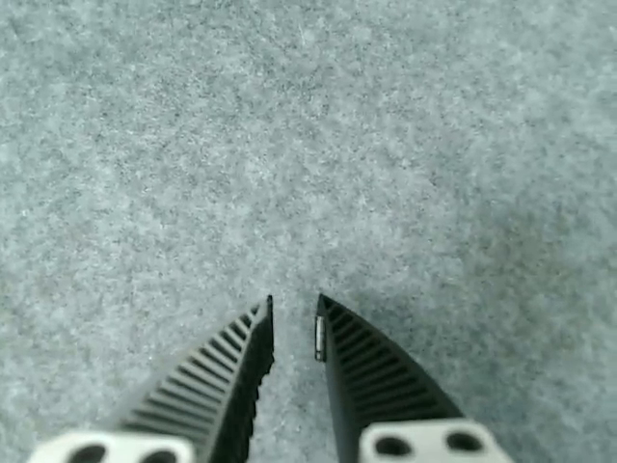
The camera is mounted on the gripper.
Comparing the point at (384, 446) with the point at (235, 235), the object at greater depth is the point at (235, 235).
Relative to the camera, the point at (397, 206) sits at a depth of 163 millimetres.
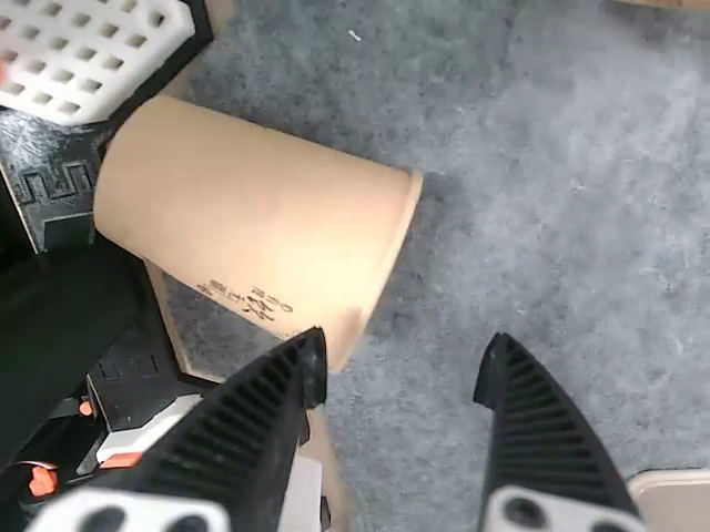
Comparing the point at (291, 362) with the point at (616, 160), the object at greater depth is the point at (616, 160).
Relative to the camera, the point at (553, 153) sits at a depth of 194 millimetres.
